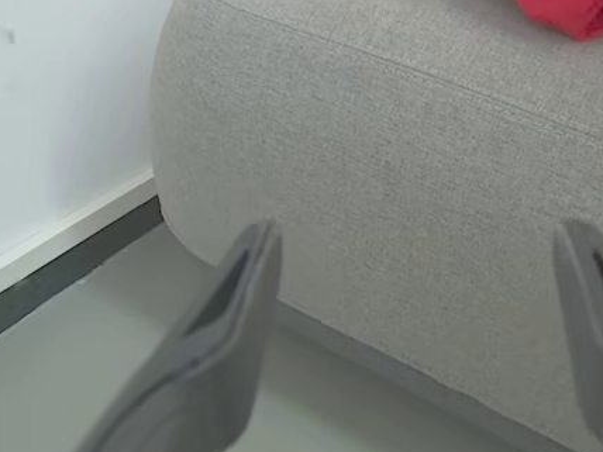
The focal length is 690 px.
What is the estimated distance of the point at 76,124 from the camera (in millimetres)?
620

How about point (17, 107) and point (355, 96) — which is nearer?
point (355, 96)

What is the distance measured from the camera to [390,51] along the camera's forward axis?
0.412 meters

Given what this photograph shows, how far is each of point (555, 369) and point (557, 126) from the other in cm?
15.2

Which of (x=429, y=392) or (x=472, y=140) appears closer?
(x=472, y=140)

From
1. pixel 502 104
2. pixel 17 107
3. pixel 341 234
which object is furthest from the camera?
pixel 17 107

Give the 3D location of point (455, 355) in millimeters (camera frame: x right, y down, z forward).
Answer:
(104, 88, 449)

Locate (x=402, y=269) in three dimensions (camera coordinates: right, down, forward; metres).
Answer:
(0.066, 0.028, 0.438)

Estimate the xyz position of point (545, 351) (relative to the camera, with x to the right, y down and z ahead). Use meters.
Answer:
(0.150, 0.078, 0.402)

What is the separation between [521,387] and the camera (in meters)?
0.429

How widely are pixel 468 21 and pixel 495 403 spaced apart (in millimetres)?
254

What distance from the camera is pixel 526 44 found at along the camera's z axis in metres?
0.391

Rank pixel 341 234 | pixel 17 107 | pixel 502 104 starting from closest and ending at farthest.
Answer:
pixel 502 104, pixel 341 234, pixel 17 107

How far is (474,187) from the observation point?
38.8 centimetres

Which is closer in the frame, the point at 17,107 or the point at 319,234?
the point at 319,234

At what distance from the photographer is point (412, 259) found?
43.0 cm

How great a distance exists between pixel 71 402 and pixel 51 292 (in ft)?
0.390

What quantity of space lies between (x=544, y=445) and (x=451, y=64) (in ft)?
0.907

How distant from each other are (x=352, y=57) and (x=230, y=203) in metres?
0.149

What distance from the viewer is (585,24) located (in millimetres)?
374

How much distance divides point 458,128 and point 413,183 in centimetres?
4.4

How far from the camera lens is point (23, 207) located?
0.609m

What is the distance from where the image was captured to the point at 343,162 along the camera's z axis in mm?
432
